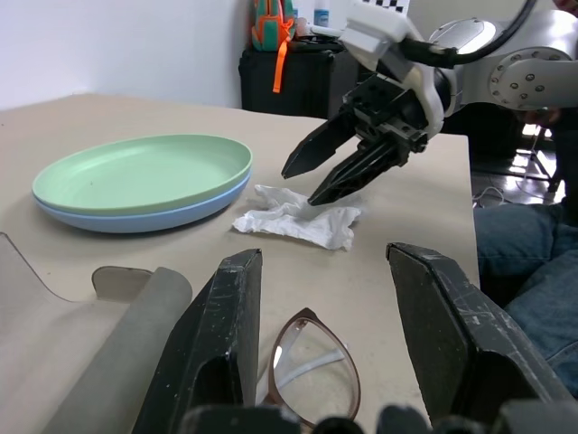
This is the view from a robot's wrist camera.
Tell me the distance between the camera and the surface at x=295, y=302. Seen from the camera, the surface at x=295, y=302 lies at a depth of 8.6 inches.
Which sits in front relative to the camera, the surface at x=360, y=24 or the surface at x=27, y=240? Of the two, the surface at x=360, y=24 and the surface at x=27, y=240, the one nearest the camera is the surface at x=360, y=24.
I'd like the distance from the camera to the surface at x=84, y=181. The estimated depth of the surface at x=84, y=181 from the camera is 13.9 inches.
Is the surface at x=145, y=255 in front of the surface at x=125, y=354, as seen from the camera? no
